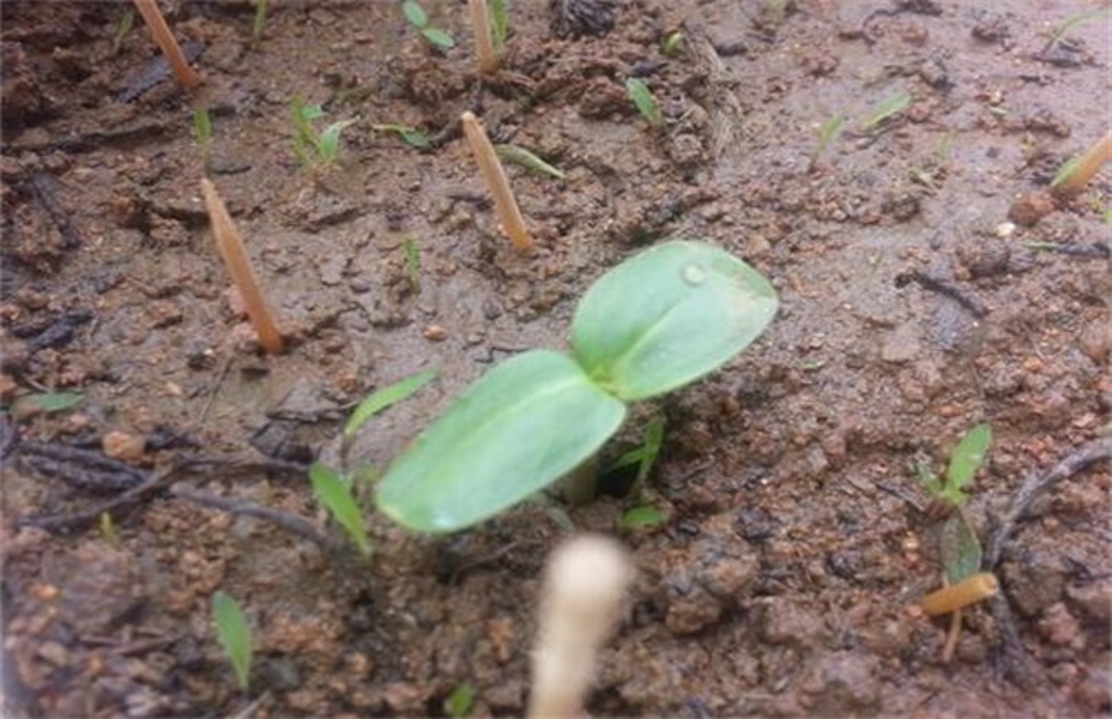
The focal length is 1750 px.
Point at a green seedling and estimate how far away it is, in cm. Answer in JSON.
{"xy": [580, 386], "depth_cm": 25.7}
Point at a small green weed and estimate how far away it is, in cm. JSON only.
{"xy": [346, 478], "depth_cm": 28.0}
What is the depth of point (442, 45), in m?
0.359
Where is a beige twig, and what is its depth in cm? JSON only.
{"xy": [242, 269], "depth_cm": 28.1}
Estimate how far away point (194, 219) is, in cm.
32.8
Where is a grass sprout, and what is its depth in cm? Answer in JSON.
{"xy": [233, 635], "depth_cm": 25.8}
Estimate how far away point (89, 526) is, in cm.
27.1
